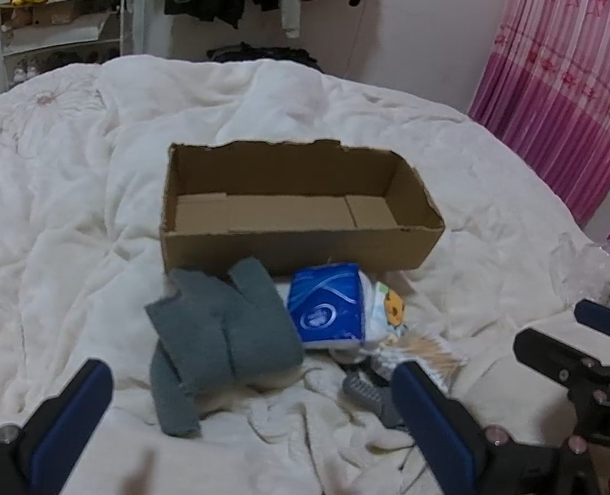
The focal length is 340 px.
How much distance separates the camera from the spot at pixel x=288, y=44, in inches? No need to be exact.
69 inches

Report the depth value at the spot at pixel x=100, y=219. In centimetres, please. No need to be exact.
35 centimetres

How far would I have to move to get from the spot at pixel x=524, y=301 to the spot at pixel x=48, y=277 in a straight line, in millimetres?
686 millimetres

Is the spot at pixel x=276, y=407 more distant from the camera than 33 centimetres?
no

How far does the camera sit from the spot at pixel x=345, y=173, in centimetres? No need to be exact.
38 centimetres

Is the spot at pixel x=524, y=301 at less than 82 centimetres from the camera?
yes

